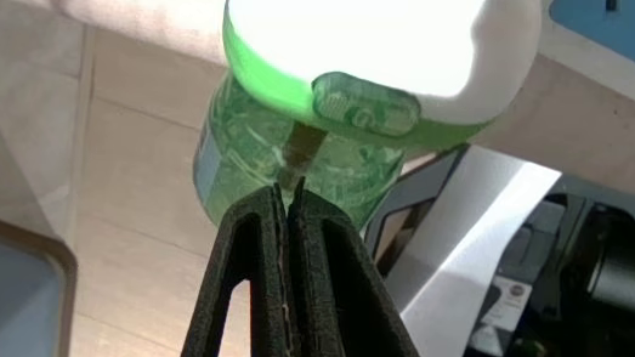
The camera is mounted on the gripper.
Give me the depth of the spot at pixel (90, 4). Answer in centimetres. 26.2
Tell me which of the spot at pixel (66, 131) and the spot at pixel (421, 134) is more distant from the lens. spot at pixel (66, 131)
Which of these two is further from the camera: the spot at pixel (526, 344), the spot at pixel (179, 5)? spot at pixel (526, 344)
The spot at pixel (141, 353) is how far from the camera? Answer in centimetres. 135.2
